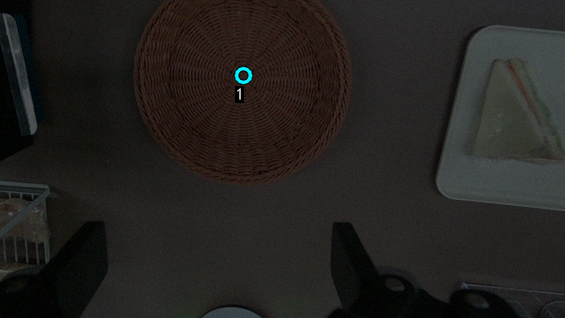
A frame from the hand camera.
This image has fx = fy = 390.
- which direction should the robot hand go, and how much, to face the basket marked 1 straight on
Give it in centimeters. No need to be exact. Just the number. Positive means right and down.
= (+0, -3)
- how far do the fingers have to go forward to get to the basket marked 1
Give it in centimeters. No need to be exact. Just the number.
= 41
